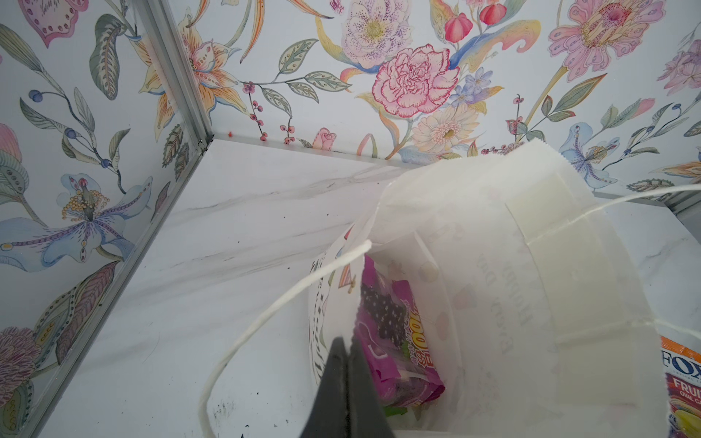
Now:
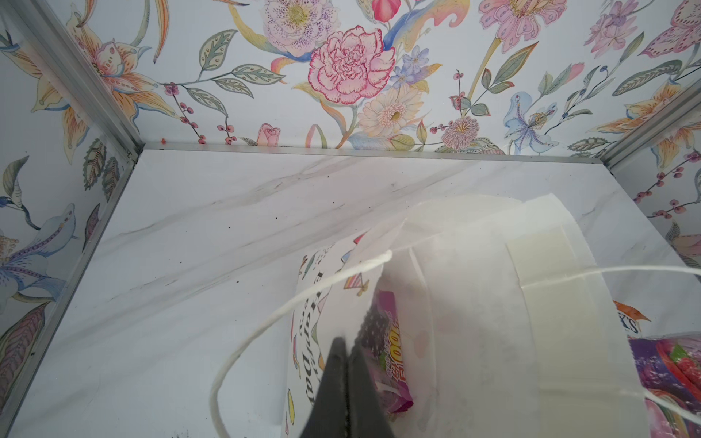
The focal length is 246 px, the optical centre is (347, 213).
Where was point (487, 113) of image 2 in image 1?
[543, 140]
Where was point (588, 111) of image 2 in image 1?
[654, 149]
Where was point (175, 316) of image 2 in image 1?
[229, 290]
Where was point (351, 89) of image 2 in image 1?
[410, 104]
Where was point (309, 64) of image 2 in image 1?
[376, 76]
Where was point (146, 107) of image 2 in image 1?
[223, 102]
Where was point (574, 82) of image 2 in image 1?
[642, 118]
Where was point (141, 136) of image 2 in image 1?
[212, 128]
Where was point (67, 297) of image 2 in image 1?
[134, 259]
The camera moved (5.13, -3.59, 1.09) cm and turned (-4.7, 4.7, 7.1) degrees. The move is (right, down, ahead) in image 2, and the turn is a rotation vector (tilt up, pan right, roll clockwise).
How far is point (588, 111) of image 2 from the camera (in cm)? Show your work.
In image 1: (654, 149)
Lens distortion: small
Corrected for the turn = (654, 149) rotated by (4.7, -4.7, -7.1) degrees = (605, 100)
Shift in x = 605 − 588 = 17 px
Pixels from centre = 605 − 347 = 258 px
Depth = (focal length × move right − pixels from centre × move ahead) / shift = (246 × 5.13 − 258 × 1.09) / 17 = (1261.98 − 281.22) / 17 = 980.76 / 17 = 57.7 cm
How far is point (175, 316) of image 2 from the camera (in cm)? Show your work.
In image 1: (229, 290)
Lens distortion: small
Corrected for the turn = (229, 290) rotated by (4.7, -4.7, -7.1) degrees = (216, 286)
Shift in x = 216 − 175 = 41 px
Pixels from centre = 216 − 347 = -131 px
Depth = (focal length × move right − pixels from centre × move ahead) / shift = (246 × 5.13 − (-131) × 1.09) / 41 = (1261.98 − (-142.79)) / 41 = 1404.77 / 41 = 34.3 cm
